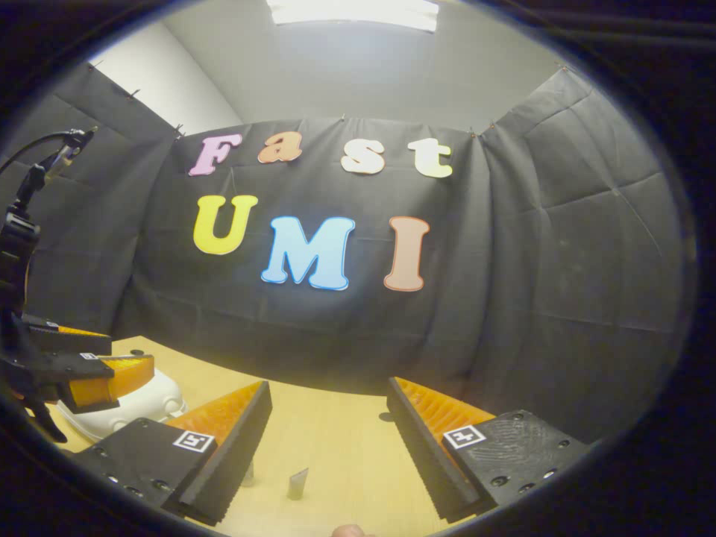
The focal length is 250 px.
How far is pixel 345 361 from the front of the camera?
78.8 cm

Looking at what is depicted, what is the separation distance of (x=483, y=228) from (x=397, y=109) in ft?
6.034

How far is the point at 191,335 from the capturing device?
79.2cm

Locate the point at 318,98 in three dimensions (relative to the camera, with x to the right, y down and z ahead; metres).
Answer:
(-0.320, -1.924, 1.770)

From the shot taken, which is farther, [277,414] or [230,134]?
[230,134]

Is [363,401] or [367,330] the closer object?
[363,401]

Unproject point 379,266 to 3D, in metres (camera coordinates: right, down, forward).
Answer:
(0.076, -0.008, 0.846)

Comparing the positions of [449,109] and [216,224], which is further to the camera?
[449,109]

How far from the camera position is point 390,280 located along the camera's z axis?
83.7cm

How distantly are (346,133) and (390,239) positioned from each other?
0.638m

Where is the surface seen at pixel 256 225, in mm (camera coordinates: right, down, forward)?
(-406, -200, 886)

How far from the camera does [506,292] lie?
720mm

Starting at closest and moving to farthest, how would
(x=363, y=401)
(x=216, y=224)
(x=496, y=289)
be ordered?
(x=363, y=401), (x=496, y=289), (x=216, y=224)

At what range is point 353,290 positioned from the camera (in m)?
0.832

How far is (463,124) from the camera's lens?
1.799 meters

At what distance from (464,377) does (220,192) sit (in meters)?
1.369

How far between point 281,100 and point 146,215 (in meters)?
1.927

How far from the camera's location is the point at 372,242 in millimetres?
864

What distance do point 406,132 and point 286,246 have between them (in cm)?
84.9

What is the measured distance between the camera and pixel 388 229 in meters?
0.873

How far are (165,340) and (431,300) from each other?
1153 mm

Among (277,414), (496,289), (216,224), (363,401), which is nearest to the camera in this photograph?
(277,414)

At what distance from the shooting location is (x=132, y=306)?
2.585 feet
